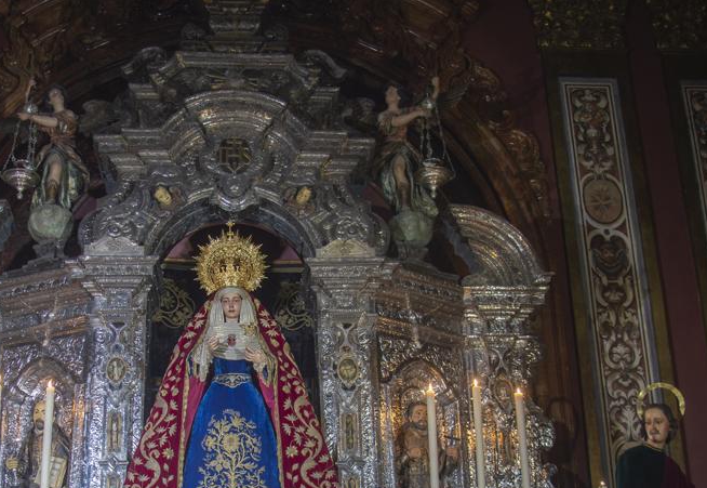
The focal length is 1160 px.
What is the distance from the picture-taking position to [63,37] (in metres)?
11.9

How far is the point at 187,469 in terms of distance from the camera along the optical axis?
8875mm

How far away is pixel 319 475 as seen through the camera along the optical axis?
8.91m

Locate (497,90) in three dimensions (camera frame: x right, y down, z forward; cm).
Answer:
(143, -153, 1191)

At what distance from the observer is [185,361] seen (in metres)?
9.27

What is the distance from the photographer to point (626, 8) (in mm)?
12309

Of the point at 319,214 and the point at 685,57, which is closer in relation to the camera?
the point at 319,214

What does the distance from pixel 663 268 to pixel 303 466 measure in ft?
13.7

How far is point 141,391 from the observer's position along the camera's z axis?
30.2ft

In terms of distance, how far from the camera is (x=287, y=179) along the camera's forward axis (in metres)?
10.2

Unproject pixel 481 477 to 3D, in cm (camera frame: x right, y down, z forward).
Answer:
(86, 157, 779)

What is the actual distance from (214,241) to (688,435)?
449 centimetres

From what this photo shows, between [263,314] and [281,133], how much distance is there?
5.45 ft

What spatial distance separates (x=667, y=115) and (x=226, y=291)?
5083 mm

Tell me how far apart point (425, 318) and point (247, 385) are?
1.73m

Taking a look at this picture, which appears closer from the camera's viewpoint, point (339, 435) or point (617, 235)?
point (339, 435)

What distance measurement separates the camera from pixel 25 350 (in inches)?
384

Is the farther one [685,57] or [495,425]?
[685,57]

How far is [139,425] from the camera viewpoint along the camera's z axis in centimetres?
910

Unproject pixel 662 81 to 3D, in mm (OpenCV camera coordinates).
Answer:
(3065, -1604, 12016)

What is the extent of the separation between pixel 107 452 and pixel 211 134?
116 inches
